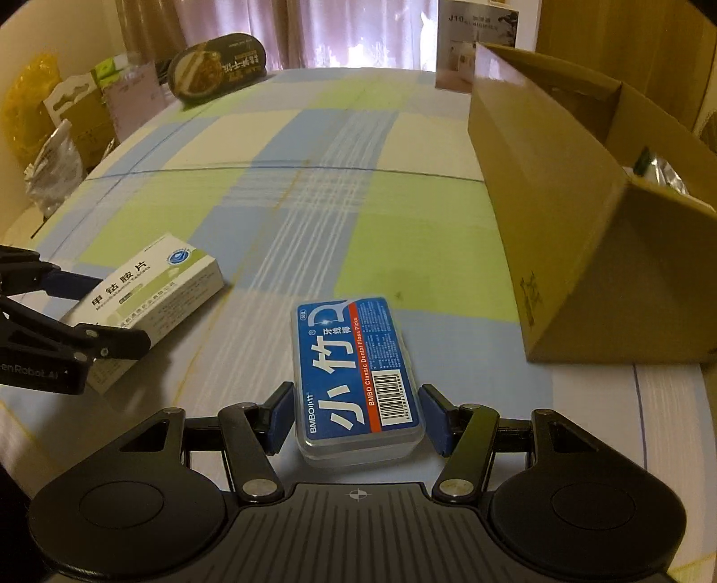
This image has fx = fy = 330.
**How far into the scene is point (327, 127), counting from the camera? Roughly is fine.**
roughly 0.40 metres

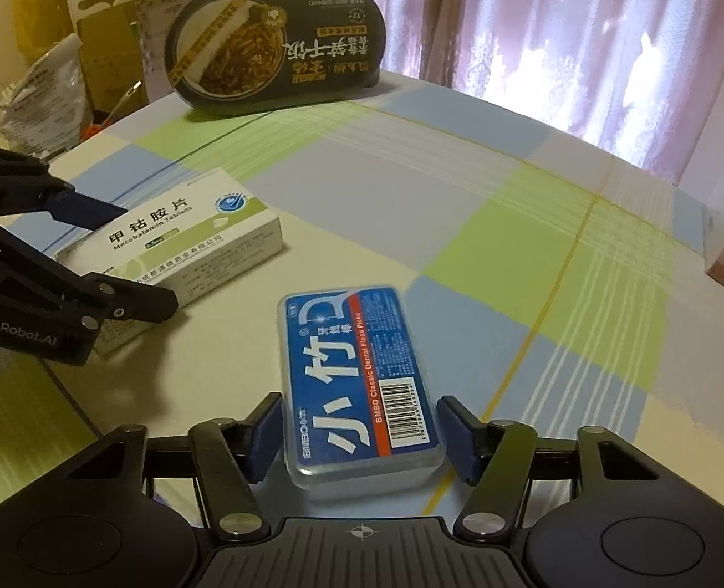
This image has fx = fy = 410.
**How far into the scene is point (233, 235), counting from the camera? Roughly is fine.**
roughly 0.21 metres

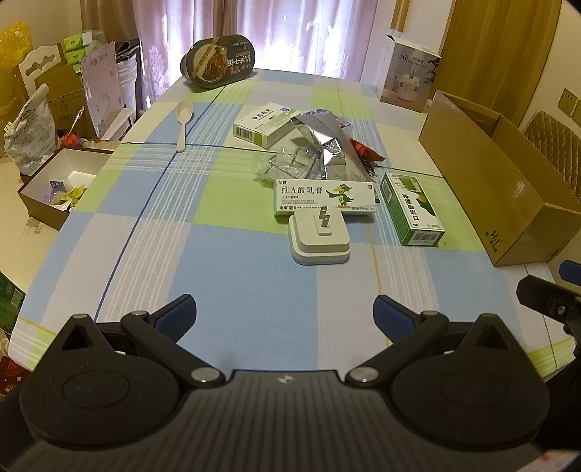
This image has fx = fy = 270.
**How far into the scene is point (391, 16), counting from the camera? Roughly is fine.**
roughly 0.89 metres

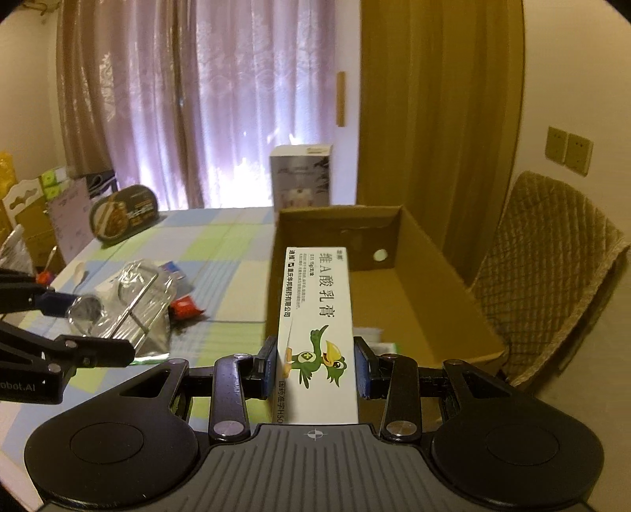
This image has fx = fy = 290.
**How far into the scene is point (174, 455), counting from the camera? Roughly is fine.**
roughly 0.04 metres

